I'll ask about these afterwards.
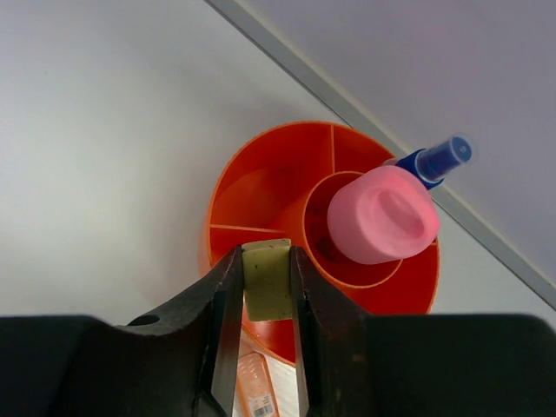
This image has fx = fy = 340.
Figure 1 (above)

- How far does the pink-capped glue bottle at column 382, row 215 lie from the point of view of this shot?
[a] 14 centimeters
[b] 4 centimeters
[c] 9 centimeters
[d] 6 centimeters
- a
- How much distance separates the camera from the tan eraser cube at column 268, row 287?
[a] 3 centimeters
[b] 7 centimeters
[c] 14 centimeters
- c
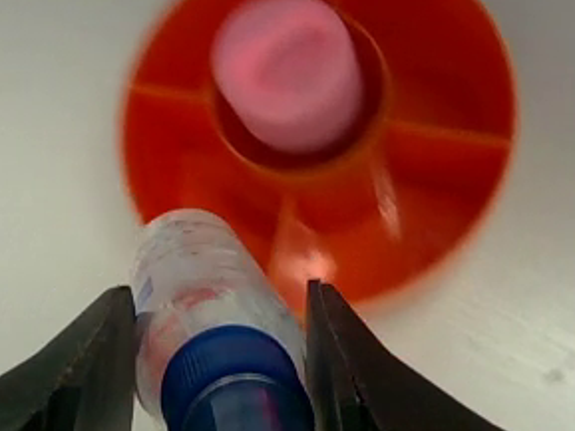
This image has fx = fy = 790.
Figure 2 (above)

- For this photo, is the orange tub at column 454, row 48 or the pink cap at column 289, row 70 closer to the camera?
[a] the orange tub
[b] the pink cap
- b
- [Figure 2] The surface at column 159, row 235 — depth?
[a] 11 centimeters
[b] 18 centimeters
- b
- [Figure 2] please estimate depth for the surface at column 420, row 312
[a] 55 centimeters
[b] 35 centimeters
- b
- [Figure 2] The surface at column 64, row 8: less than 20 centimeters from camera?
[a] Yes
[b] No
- b
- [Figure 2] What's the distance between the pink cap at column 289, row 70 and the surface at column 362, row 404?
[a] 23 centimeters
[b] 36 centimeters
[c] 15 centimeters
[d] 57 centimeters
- c
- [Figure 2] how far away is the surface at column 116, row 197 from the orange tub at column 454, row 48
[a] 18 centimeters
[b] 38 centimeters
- a
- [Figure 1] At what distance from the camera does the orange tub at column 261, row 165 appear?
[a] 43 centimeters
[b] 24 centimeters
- b
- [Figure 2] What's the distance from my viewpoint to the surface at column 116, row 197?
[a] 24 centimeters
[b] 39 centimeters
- b
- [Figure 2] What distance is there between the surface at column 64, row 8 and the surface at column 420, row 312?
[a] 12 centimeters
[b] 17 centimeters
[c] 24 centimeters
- c
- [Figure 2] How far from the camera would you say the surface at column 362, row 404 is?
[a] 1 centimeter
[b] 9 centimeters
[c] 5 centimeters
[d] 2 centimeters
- b
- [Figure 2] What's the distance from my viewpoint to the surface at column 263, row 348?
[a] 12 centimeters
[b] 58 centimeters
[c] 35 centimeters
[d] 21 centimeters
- a
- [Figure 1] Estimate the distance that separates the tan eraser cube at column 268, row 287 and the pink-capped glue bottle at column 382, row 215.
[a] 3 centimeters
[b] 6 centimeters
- b
